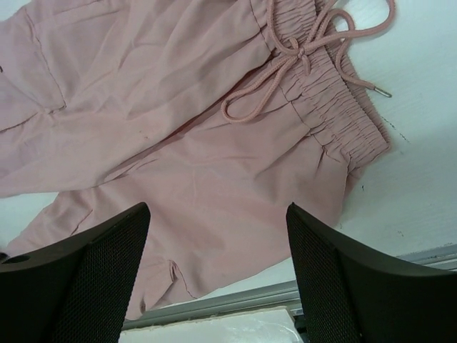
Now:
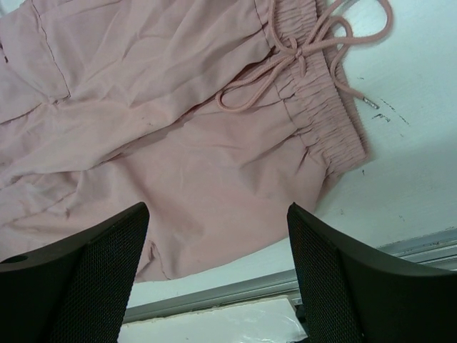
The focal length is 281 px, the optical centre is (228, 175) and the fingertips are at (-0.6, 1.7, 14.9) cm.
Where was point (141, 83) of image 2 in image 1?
[138, 93]
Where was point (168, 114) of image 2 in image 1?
[166, 126]
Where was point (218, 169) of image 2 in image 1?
[231, 181]
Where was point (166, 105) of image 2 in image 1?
[163, 116]
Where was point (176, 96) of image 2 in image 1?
[173, 106]
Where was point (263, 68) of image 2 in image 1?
[266, 72]
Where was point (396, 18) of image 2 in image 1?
[399, 7]
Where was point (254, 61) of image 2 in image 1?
[255, 66]
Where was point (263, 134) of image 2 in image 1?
[274, 140]
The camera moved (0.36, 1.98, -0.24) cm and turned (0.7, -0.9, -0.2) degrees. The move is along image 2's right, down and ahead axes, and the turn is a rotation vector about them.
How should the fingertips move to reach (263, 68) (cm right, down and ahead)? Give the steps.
In image 1: (266, 72)
Lens distortion: small
Corrected for the turn = (266, 72) rotated by (-0.7, 0.9, 0.2) degrees = (271, 76)
Disparity in x = 271 − 263 = 8 px, too small to triangulate
Depth by eye ≈ 26.9 cm
Right of the camera ≈ 3.4 cm
Down from the camera ≈ -10.4 cm
Offset = (right, down, depth) − fingertips = (3.4, -10.4, 26.9) − (-0.6, 1.7, 14.9) = (4.0, -12.1, 12.0) cm
Would closing now pinch that exact spot? no
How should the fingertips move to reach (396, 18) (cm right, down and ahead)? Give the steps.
In image 1: (399, 7)
Lens distortion: small
Corrected for the turn = (399, 7) rotated by (-0.7, 0.9, 0.2) degrees = (404, 11)
Disparity in x = 404 − 396 = 8 px, too small to triangulate
Depth by eye ≈ 22.7 cm
Right of the camera ≈ 13.8 cm
Down from the camera ≈ -12.9 cm
Offset = (right, down, depth) − fingertips = (13.8, -12.9, 22.7) − (-0.6, 1.7, 14.9) = (14.4, -14.6, 7.8) cm
Would closing now pinch that exact spot? no
